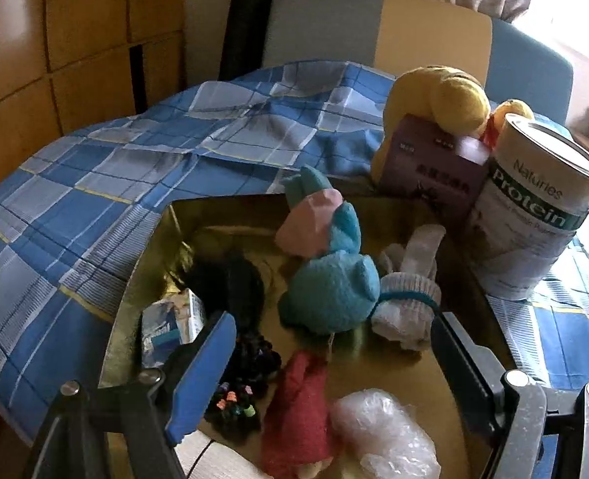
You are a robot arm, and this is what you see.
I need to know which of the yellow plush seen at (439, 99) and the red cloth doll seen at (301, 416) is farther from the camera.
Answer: the yellow plush
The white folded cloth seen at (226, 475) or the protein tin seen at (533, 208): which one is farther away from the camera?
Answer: the protein tin
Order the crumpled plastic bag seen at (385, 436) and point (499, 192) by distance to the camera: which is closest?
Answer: the crumpled plastic bag seen at (385, 436)
